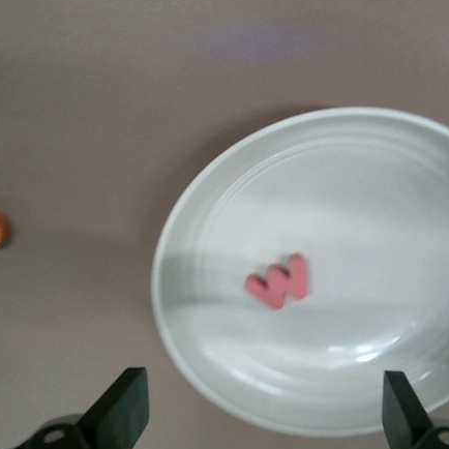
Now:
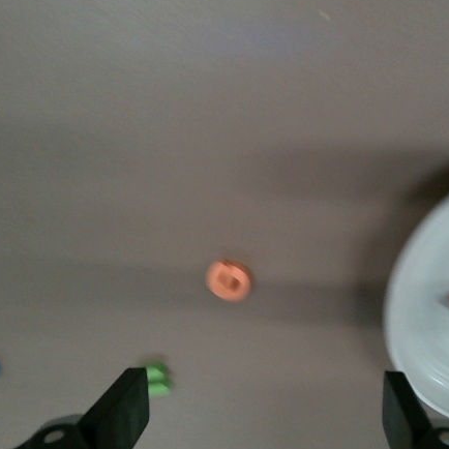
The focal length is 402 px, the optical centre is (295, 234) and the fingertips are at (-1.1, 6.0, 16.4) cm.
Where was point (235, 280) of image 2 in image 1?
out of view
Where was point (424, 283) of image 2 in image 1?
[212, 257]
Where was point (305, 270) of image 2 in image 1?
[75, 225]
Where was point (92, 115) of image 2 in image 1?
out of view
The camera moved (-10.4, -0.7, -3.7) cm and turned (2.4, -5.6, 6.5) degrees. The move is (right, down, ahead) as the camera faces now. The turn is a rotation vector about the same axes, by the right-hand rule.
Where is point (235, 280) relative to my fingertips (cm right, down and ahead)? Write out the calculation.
Same point in image 1: out of view, so can't triangulate
Estimated depth ≈ 26.3 cm
Right of the camera = (x - centre x) × depth / focal length = (235 - 295) × 26.3 / 402 = -3.9 cm
Down from the camera = (y - centre y) × depth / focal length = (280 - 234) × 26.3 / 402 = 3.0 cm
From the fingertips = (right, down, depth) - fingertips = (-3.9, 3.0, 26.3) - (-1.1, 6.0, 16.4) = (-2.8, -3.0, 9.9) cm
Between the fingers? no
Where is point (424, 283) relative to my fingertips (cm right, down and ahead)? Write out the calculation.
Same point in image 1: (212, 257)
Lens distortion: small
Without the rotation = (212, 257) rotated by (-2.4, 5.6, -6.5) degrees = (256, 280)
Parallax in x = 256 - 424 = -168 px
Pixels from centre = 256 - 295 = -39 px
Depth = (focal length × move right - pixels from centre × move ahead) / parallax = (402 × (-10.4) - (-39) × (-3.7)) / (-168) = (-4180.8 - 144.3) / (-168) = -4325.1 / (-168) = 25.7 cm
Right of the camera = (x - centre x) × depth / focal length = (424 - 295) × 25.7 / 402 = 8.2 cm
Down from the camera = (y - centre y) × depth / focal length = (283 - 234) × 25.7 / 402 = 3.1 cm
From the fingertips = (right, down, depth) - fingertips = (8.2, 3.1, 25.7) - (-1.1, 6.0, 16.4) = (9.3, -2.9, 9.3) cm
Between the fingers? no
